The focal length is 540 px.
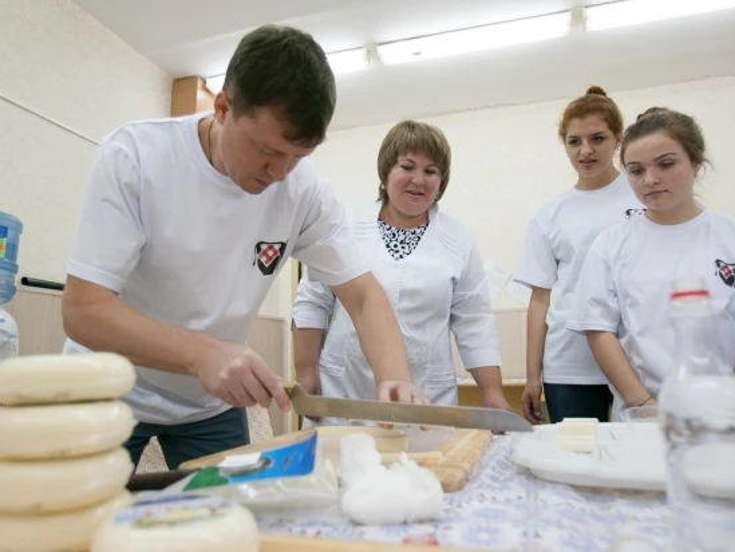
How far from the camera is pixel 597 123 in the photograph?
1.92 m

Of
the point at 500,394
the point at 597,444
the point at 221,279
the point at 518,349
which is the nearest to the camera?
the point at 597,444

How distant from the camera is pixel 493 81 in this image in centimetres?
413

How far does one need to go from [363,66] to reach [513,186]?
156 centimetres

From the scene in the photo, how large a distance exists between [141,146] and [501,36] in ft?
10.1

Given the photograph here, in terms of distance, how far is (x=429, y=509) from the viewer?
23.2 inches

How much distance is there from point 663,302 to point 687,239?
204 mm

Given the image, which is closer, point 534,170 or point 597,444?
point 597,444

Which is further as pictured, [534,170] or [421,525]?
[534,170]

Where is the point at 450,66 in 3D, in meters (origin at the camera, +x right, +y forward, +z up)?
(0.59, 3.89, 1.50)

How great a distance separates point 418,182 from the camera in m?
1.75

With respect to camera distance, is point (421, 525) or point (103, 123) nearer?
point (421, 525)

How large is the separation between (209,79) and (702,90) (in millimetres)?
3698

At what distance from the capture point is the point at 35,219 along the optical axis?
2.76 metres

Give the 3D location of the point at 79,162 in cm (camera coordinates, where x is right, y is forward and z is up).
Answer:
(-165, 309, 65)

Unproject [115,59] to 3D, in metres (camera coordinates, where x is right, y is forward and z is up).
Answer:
(-1.59, 3.41, 1.37)

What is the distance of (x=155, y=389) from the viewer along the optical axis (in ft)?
4.24

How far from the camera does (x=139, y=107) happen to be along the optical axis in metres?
3.63

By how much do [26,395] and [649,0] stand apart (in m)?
3.78

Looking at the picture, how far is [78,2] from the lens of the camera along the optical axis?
3.08 meters

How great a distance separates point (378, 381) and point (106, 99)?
296 centimetres

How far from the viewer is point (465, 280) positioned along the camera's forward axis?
1838 millimetres

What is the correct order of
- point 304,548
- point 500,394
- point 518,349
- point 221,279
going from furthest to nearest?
point 518,349, point 500,394, point 221,279, point 304,548
